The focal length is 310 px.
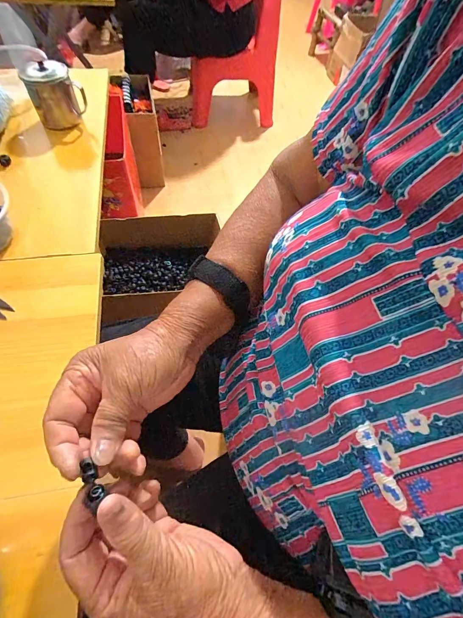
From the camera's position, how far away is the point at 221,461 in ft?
1.337

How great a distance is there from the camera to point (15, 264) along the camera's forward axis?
42.6cm

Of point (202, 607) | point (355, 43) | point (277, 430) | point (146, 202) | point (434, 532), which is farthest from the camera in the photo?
point (355, 43)

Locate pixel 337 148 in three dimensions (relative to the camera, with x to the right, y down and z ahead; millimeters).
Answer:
(77, -116, 227)

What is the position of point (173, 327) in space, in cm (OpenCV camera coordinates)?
(-4.7, 1.5, 25.4)

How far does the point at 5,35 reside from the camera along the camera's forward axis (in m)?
1.276

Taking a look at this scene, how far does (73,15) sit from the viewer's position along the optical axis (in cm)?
150.6

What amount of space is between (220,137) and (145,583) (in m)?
1.680

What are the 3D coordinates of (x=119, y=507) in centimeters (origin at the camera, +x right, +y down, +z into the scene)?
(-6.8, 12.1, 19.1)

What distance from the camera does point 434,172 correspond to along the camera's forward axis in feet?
0.465

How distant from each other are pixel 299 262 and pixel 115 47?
8.445 ft

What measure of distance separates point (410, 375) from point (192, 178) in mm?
1424

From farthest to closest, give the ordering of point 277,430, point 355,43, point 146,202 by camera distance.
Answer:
1. point 355,43
2. point 146,202
3. point 277,430

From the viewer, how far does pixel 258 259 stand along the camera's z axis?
0.962 feet

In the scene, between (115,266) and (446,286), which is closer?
(446,286)

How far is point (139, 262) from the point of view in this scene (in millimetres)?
896

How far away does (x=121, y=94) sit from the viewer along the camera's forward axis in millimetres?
1099

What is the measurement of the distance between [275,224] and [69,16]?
6.444 ft

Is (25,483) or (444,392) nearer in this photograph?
(444,392)

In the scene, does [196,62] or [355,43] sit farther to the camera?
[355,43]

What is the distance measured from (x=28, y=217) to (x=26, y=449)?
0.446 metres

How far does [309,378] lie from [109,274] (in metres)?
0.772

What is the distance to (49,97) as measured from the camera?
0.548m
